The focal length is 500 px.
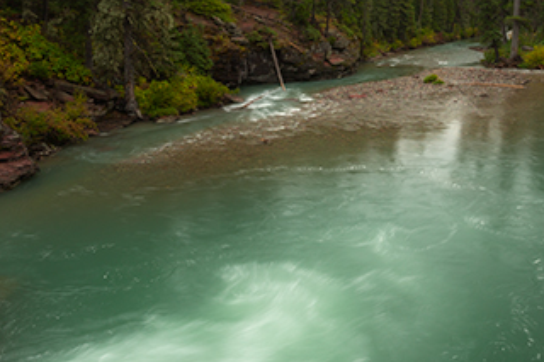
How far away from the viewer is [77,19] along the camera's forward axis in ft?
87.0

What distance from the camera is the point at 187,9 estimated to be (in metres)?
35.2

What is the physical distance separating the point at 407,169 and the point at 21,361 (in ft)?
41.2

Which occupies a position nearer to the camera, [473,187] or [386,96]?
[473,187]

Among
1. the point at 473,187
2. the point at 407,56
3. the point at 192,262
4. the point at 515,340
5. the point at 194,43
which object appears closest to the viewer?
the point at 515,340

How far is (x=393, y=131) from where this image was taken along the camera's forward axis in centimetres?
2218

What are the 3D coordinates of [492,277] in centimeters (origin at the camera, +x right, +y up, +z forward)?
(451, -193, 990)

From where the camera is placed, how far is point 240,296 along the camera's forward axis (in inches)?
407

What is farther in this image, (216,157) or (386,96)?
(386,96)

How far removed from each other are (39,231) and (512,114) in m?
21.3

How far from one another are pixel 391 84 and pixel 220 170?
20512 mm

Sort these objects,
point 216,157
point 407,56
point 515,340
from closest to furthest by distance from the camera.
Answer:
1. point 515,340
2. point 216,157
3. point 407,56

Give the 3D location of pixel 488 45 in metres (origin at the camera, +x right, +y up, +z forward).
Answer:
(21.80, 13.68, 47.57)

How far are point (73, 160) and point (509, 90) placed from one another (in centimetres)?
2507

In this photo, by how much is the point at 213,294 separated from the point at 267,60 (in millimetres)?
29066

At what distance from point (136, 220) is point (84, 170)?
5.51 m

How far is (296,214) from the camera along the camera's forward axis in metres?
13.9

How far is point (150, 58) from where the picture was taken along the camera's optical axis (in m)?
25.6

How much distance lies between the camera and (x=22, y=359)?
8.67 meters

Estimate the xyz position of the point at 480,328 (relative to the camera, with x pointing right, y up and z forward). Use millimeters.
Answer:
(3604, -2500, 8412)

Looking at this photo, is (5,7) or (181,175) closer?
(181,175)

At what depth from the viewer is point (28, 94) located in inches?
882

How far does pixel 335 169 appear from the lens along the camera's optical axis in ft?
57.3
